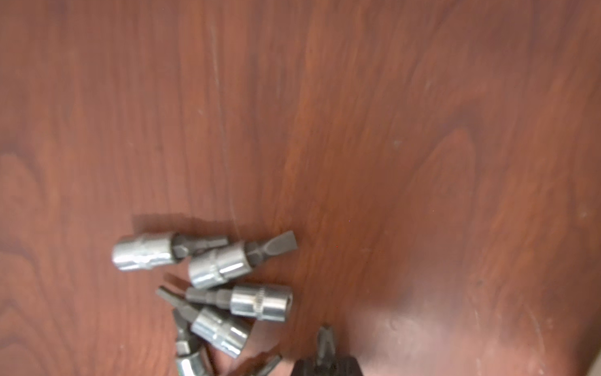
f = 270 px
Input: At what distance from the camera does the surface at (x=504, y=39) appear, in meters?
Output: ~0.072m
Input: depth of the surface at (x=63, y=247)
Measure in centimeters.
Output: ~10.5cm
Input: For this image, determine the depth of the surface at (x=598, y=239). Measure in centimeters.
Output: ~7.5cm
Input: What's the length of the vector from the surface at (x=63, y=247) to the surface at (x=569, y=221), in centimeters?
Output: ~17.1cm
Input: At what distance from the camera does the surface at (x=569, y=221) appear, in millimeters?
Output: ~76mm
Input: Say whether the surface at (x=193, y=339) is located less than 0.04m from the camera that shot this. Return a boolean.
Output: False
